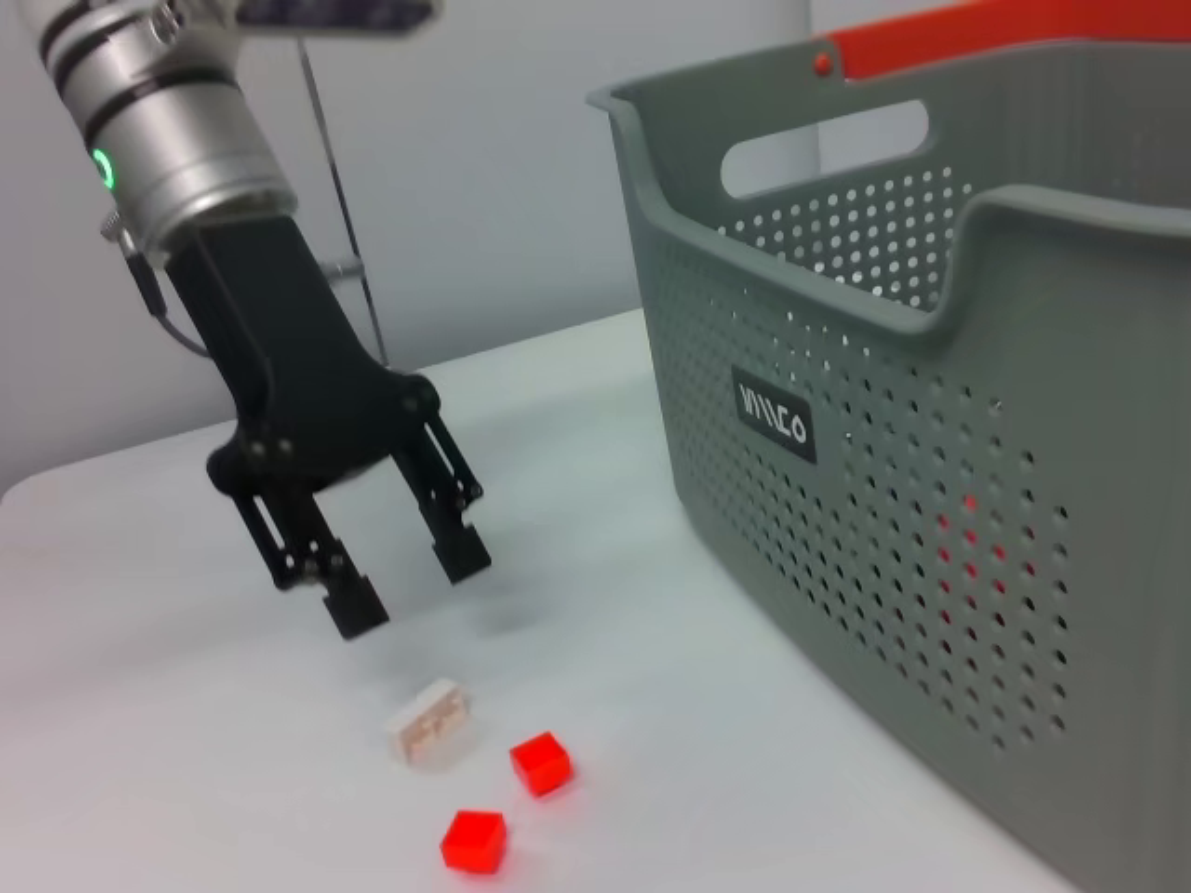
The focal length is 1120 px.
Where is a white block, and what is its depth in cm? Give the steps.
Position in the image: (427, 722)
Edge pixels: (395, 752), (464, 690)
Apparent size = √((464 - 395)² + (752 - 690)²) = 93 px
Actual size ≈ 3.7 cm
Distance = focal length · actual size / apparent size = 1120 · 3.7 / 93 = 44.6 cm
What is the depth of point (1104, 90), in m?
0.526
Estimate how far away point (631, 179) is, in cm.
43.1
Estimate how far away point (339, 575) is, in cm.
39.7
